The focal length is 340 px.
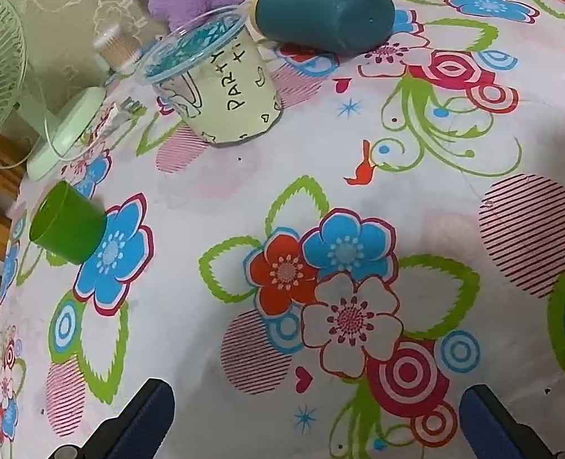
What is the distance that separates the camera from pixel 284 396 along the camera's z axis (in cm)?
12.7

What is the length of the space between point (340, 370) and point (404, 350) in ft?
0.087

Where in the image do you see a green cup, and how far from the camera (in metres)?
(68,224), 0.216 metres

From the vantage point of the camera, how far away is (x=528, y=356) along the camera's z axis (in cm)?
9.6

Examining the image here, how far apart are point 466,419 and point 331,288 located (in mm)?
77

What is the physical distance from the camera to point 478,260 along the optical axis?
0.405ft

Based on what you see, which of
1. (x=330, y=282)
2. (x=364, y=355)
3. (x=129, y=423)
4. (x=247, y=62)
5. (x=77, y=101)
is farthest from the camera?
(x=77, y=101)

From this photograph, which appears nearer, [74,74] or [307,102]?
[307,102]

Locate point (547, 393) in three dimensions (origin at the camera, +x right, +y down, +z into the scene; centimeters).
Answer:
(9.5, 5.6, 8.5)

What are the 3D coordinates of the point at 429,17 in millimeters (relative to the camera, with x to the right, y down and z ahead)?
(115, -185, 231)

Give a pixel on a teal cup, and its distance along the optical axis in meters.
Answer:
[324,14], 0.200 meters

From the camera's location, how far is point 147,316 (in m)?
0.181

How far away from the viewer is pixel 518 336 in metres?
0.101

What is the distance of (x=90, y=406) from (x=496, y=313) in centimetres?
22.3

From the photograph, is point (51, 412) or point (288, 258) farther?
point (51, 412)

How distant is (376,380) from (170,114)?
0.912 feet

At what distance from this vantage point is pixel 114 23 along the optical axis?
0.439 m

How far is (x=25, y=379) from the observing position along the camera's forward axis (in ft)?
0.698

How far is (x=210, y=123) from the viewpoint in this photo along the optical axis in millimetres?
202
